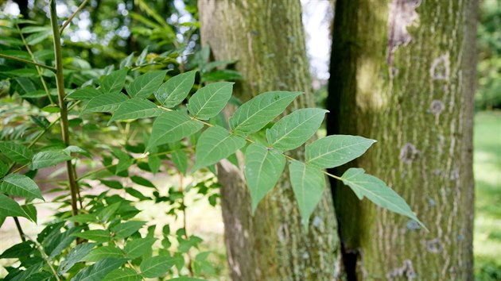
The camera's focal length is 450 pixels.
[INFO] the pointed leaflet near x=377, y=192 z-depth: 14.7 inches.
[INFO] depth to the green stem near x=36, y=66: 24.7 inches.
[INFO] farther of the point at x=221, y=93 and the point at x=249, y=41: The point at x=249, y=41.
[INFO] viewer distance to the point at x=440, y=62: 32.0 inches.
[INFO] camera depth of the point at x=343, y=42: 35.6 inches.
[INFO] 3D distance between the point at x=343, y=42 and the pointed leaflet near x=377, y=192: 23.2 inches.
